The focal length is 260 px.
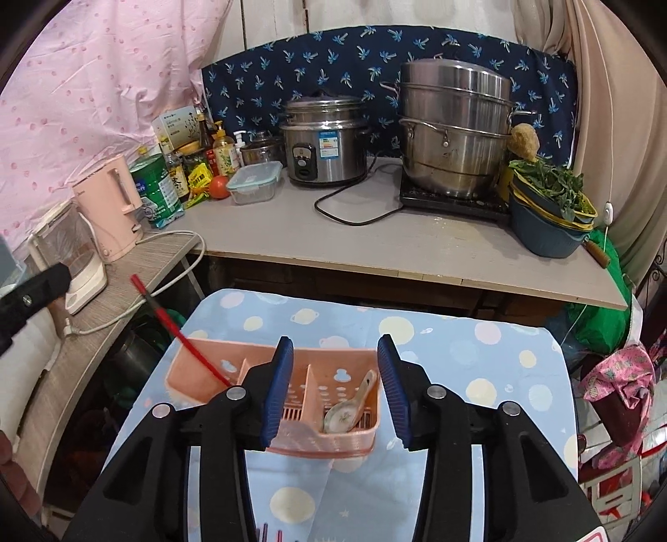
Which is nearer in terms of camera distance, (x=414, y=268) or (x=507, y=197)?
(x=414, y=268)

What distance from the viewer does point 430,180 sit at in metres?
0.545

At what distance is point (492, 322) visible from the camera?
1.225 ft

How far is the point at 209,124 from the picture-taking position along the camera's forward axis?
85.8 centimetres

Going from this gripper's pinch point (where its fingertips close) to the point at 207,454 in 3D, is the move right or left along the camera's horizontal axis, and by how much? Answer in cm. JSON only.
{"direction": "left", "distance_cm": 3.3}

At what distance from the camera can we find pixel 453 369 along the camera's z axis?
0.323m

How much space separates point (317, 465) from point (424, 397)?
254 mm

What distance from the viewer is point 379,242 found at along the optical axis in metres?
0.502

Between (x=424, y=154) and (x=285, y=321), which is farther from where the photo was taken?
(x=424, y=154)

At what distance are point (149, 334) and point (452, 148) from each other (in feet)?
2.817

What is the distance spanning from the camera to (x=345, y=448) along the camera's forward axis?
0.748 feet

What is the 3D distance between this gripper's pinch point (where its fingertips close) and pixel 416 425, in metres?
0.068

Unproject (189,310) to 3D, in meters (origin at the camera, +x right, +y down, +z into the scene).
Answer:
(-0.445, 0.092, 0.693)

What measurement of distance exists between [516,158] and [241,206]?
31.39 inches

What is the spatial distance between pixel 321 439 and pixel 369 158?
94.5 centimetres

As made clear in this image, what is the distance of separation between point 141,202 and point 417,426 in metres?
0.708

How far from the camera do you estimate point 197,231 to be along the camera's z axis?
0.605 m

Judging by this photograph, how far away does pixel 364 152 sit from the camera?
0.699m

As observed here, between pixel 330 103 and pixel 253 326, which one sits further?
pixel 330 103

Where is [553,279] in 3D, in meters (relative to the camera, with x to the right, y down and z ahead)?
(0.452, -0.001, 0.393)

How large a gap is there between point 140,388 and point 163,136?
883mm

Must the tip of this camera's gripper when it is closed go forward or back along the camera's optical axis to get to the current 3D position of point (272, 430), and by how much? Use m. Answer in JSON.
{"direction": "back", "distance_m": 0.059}

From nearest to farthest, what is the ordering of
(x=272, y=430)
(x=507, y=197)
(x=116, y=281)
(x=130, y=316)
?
1. (x=272, y=430)
2. (x=130, y=316)
3. (x=116, y=281)
4. (x=507, y=197)

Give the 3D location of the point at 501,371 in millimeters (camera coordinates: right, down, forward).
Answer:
(243, 134, 305)

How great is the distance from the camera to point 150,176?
54.1 centimetres

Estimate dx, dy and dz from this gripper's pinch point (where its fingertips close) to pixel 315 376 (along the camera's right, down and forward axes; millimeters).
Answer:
(-20, 55, 104)

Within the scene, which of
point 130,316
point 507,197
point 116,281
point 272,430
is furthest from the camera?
point 507,197
